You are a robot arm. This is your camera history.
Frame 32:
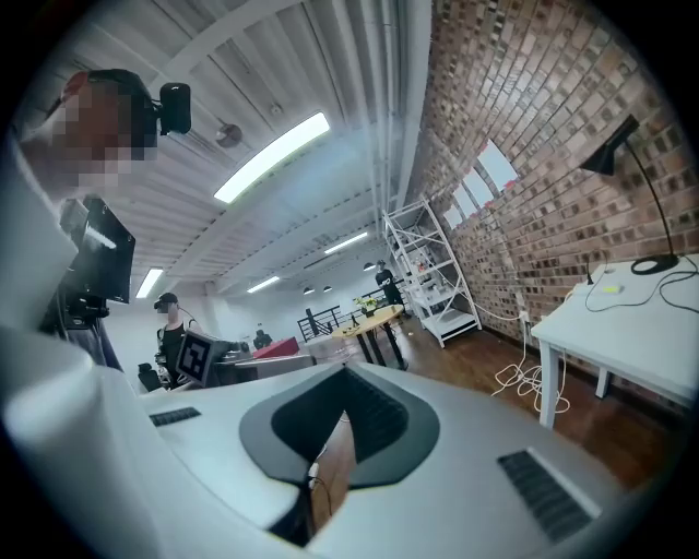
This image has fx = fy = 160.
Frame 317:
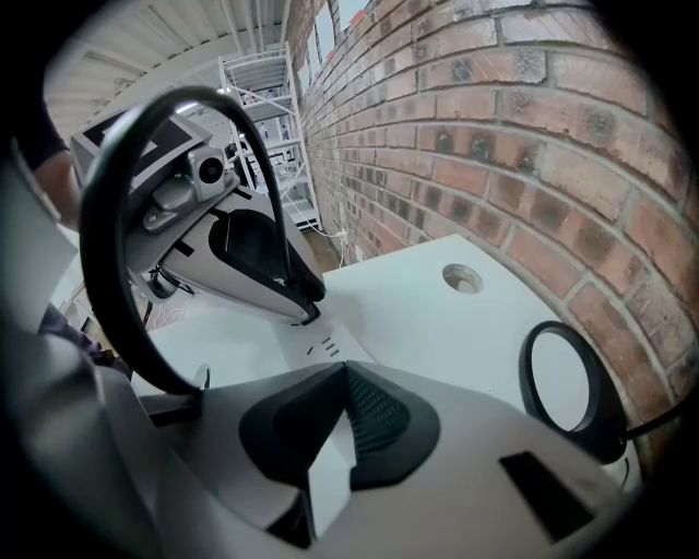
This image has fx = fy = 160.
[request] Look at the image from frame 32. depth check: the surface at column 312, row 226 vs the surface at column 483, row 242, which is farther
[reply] the surface at column 312, row 226
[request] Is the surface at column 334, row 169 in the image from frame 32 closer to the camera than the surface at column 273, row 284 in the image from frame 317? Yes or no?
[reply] no
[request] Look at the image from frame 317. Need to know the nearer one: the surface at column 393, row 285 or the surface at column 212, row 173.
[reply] the surface at column 212, row 173
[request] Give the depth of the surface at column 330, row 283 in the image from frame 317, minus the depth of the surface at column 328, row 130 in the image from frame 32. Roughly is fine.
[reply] -3 ft
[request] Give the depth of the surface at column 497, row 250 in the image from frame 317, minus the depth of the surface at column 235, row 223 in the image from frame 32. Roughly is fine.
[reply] -6 ft
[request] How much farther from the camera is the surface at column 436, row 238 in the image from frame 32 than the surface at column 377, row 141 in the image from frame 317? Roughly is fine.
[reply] 5 ft
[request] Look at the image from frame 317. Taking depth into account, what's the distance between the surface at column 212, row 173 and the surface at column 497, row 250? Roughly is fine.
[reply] about 1 ft
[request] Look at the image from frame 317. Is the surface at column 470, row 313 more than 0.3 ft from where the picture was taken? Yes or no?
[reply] yes
